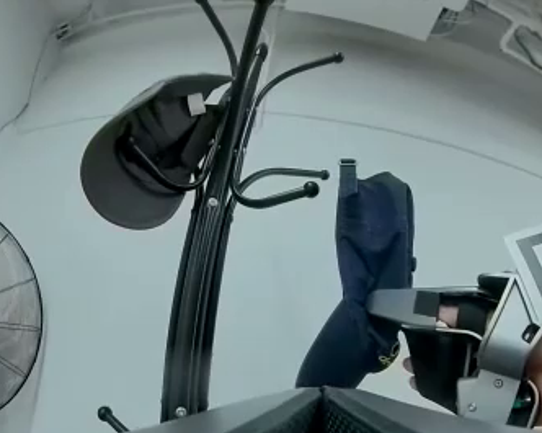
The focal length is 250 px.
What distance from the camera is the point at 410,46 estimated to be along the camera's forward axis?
1701mm

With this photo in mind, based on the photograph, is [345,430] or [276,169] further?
[276,169]

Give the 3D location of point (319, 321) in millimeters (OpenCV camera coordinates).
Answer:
(167, 374, 819)

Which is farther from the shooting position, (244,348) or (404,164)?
(404,164)

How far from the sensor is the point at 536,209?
101.4cm

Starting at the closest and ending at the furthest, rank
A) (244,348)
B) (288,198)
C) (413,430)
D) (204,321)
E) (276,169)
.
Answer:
(413,430) → (204,321) → (288,198) → (276,169) → (244,348)

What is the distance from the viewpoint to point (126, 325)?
855mm

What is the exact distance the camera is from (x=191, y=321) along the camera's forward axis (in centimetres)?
27.6

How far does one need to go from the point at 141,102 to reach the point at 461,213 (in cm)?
130.9

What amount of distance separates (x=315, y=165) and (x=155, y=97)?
2.955ft

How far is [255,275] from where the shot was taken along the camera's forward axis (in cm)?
91.0

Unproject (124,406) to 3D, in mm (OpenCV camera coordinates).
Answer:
(-590, 667, 719)

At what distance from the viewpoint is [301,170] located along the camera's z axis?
1.661 ft

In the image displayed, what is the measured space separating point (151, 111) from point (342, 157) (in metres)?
0.983

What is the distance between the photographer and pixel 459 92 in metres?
1.460

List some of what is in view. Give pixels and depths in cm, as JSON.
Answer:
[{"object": "stand", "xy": [209, 260], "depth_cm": 30.9}]

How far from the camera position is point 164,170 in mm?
354

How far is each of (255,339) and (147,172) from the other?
27.31 inches
